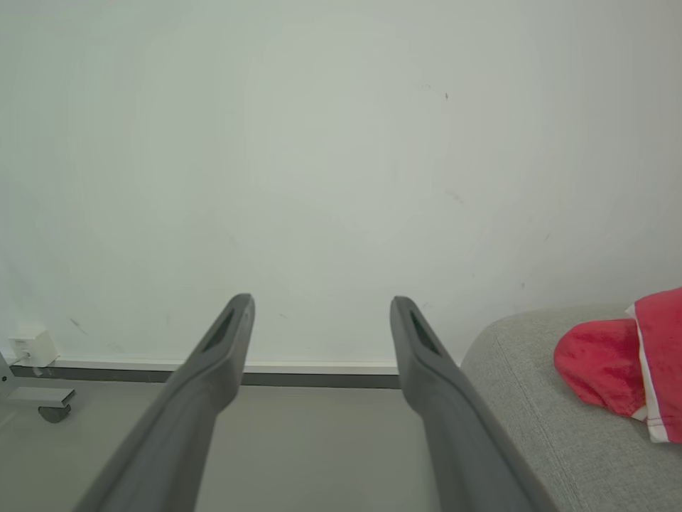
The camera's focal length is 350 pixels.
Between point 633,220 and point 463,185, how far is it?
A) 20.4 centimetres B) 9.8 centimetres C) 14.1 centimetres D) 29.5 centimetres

D

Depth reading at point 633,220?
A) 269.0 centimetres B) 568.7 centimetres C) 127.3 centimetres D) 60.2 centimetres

D

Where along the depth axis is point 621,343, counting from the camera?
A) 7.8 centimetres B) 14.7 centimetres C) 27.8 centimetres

C

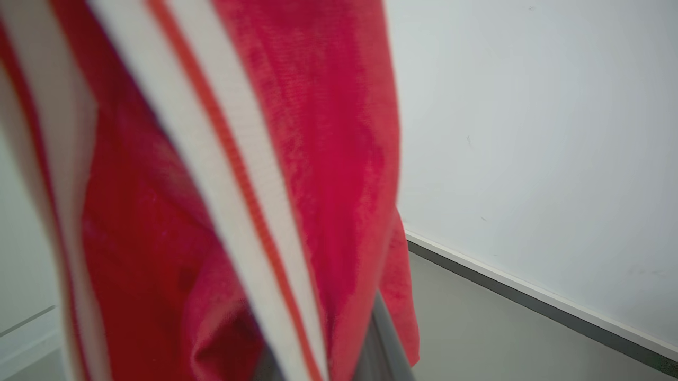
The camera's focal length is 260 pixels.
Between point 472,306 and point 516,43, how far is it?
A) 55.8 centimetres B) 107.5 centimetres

A

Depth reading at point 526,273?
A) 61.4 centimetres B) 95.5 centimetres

A

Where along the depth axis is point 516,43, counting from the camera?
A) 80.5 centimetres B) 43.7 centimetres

B

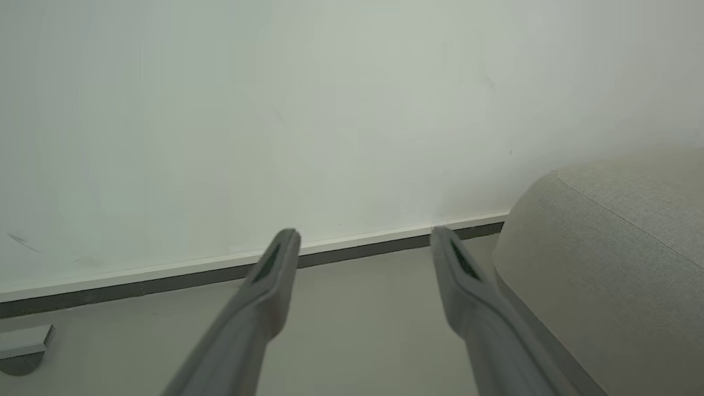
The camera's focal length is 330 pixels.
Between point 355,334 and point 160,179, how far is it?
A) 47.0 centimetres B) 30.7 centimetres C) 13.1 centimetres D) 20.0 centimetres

A

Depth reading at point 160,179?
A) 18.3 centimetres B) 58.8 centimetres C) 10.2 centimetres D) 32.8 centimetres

B

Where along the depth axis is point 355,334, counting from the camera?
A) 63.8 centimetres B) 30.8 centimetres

A

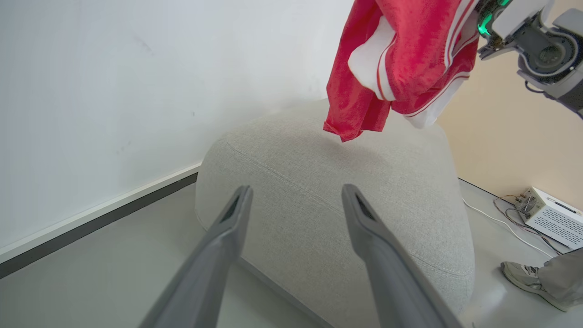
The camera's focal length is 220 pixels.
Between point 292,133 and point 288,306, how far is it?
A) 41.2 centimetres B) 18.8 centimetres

A

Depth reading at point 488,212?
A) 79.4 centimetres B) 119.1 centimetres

B

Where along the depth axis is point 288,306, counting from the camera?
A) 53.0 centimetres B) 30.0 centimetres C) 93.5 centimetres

A

